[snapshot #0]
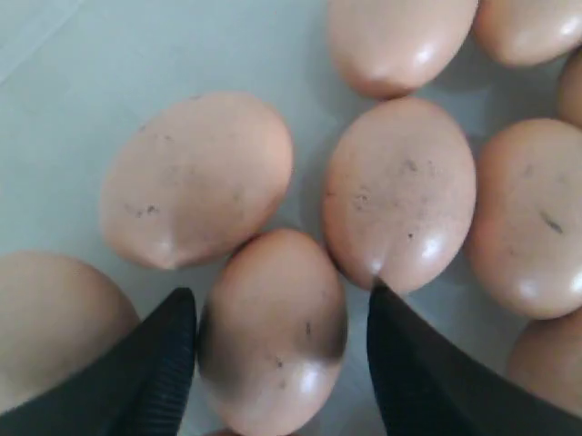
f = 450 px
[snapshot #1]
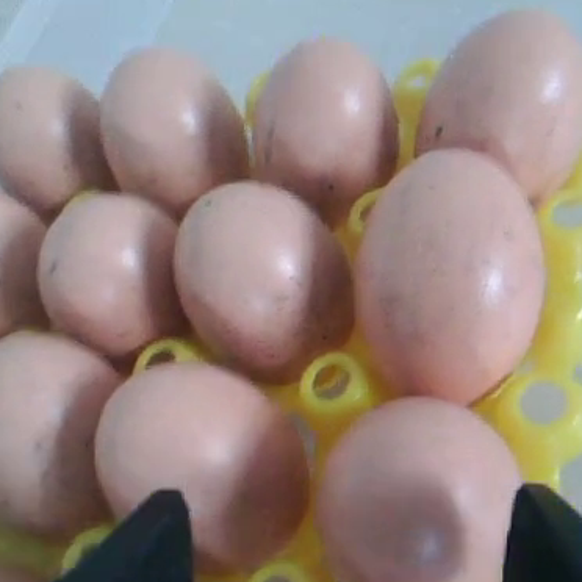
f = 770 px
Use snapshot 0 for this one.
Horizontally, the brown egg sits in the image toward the left.
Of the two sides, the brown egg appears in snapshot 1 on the right.
